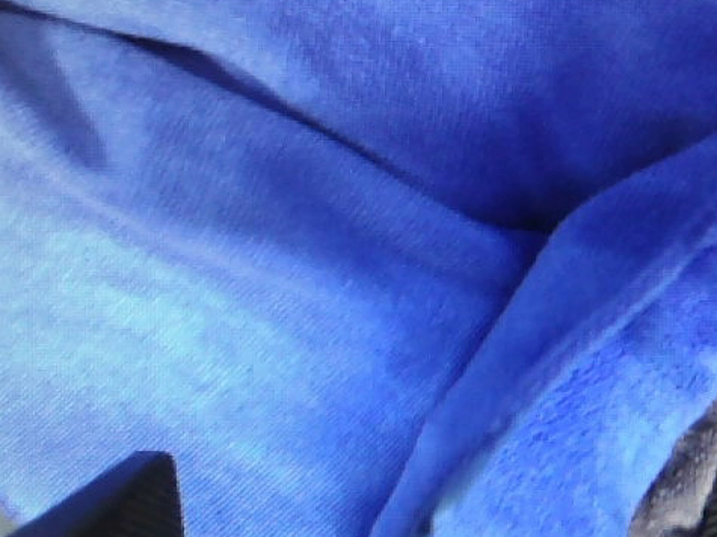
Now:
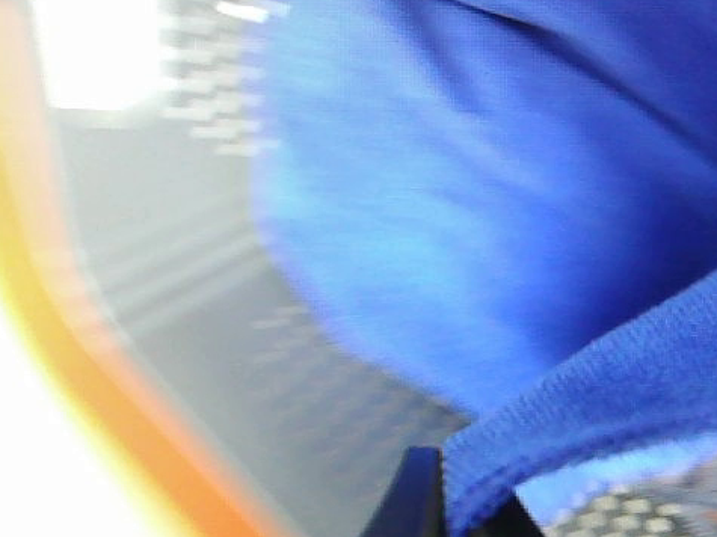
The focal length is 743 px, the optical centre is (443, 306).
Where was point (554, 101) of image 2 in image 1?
[213, 144]
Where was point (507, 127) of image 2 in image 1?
[156, 183]
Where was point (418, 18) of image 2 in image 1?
[4, 45]
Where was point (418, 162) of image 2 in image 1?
[62, 241]
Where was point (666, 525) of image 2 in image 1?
out of view
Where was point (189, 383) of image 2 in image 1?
out of view
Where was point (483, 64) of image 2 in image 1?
[105, 100]
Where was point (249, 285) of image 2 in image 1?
out of view
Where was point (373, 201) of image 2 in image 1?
[21, 299]
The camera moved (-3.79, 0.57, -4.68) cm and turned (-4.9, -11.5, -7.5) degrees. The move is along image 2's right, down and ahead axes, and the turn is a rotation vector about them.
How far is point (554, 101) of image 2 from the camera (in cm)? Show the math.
Match in image 1: (213, 144)
Lens distortion: small
Without the rotation = (213, 144) rotated by (4.9, 11.5, 7.5) degrees = (392, 65)
Parallax in x = 392 - 554 = -162 px
Pixels from centre = 392 - 443 = -51 px
Depth = (focal length × move right - pixels from centre × move ahead) / parallax = (743 × (-3.79) - (-51) × (-4.68)) / (-162) = (-2815.97 - 238.68) / (-162) = -3054.65 / (-162) = 18.9 cm
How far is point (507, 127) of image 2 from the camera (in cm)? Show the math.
Match in image 1: (156, 183)
Lens distortion: small
Without the rotation = (156, 183) rotated by (4.9, 11.5, 7.5) degrees = (335, 99)
Parallax in x = 335 - 507 = -172 px
Pixels from centre = 335 - 443 = -108 px
Depth = (focal length × move right - pixels from centre × move ahead) / parallax = (743 × (-3.79) - (-108) × (-4.68)) / (-172) = (-2815.97 - 505.44) / (-172) = -3321.41 / (-172) = 19.3 cm
